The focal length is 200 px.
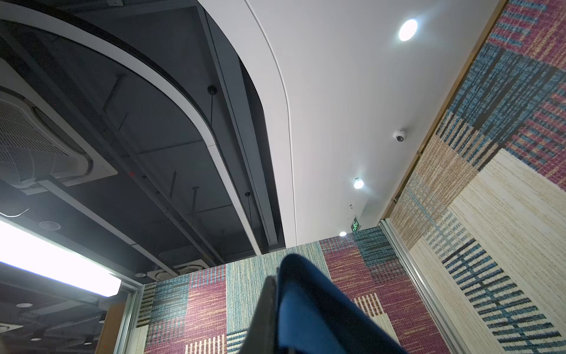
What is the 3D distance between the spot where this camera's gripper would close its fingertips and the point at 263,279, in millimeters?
739

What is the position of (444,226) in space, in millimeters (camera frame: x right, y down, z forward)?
(460, 135, 558)

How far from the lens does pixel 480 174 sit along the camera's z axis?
43.2 cm

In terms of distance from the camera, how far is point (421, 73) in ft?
5.55

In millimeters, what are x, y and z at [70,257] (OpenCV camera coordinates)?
(-558, 207, 529)

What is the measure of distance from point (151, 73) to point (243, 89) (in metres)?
0.84

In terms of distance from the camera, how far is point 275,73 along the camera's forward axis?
144.3cm

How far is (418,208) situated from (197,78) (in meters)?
2.36

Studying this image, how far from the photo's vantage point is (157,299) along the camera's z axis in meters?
0.75

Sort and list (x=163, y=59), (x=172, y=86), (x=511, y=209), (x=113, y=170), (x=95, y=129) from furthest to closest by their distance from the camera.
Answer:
(x=163, y=59), (x=113, y=170), (x=95, y=129), (x=172, y=86), (x=511, y=209)

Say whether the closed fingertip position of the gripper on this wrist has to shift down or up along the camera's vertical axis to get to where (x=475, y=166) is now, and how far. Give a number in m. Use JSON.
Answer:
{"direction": "up", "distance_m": 0.067}

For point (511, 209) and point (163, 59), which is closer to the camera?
point (511, 209)

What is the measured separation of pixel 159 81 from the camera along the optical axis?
1.34 m

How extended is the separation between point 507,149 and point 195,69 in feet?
8.04

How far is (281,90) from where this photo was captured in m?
1.54

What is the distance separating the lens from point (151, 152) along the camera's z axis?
2668 millimetres

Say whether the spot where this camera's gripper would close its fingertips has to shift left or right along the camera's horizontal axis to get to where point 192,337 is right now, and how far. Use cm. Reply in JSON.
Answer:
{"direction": "left", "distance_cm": 29.3}

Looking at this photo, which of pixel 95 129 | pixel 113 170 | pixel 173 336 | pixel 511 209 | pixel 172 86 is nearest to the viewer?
pixel 511 209

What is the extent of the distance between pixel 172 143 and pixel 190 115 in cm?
135.1

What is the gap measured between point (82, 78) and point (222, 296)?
2503mm

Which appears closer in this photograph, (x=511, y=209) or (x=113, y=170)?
(x=511, y=209)

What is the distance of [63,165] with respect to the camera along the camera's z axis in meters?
1.66

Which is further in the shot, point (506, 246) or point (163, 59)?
point (163, 59)

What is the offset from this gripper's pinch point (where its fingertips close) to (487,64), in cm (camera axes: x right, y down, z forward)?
(39.1, -24.4, 28.0)

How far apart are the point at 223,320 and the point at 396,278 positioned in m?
0.63

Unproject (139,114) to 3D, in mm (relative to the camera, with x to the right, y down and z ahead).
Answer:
(-1629, -660, 2309)

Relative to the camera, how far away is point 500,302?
1.496 ft
